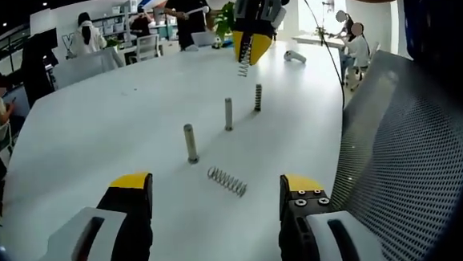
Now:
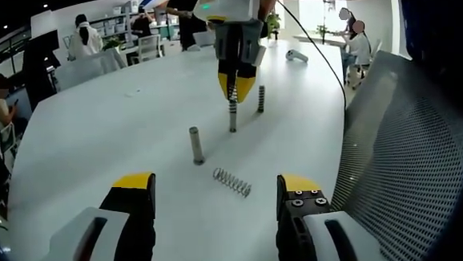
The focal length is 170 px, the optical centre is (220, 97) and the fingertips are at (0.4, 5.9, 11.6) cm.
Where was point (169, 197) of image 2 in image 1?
[164, 197]
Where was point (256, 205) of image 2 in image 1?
[254, 204]
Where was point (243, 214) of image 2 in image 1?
[240, 213]
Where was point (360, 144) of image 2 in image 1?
[358, 144]
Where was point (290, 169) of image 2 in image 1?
[289, 168]
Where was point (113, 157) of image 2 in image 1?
[109, 155]
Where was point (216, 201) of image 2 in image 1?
[212, 201]
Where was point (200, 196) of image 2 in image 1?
[196, 195]
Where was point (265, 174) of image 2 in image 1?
[262, 173]
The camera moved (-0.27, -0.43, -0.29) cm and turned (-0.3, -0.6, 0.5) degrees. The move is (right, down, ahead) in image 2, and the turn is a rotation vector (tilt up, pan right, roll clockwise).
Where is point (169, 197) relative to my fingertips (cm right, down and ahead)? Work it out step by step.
Same point in image 1: (164, 197)
Lens distortion: too large to triangulate
Depth by eye ≈ 17.8 cm
Right of the camera ≈ -6.4 cm
Down from the camera ≈ 12.3 cm
Offset = (right, down, depth) - fingertips = (-6.4, 12.3, 17.8) - (0.4, 5.9, 11.6) = (-6.8, 6.4, 6.2) cm
Between the fingers? no
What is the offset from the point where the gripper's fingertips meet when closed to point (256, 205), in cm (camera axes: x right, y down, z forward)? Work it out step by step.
Same point in image 1: (254, 204)
Lens distortion: too large to triangulate
Depth by eye ≈ 16.3 cm
Right of the camera ≈ 4.1 cm
Down from the camera ≈ 12.2 cm
Offset = (right, down, depth) - fingertips = (4.1, 12.2, 16.3) - (0.4, 5.9, 11.6) = (3.7, 6.3, 4.7) cm
Between the fingers? no
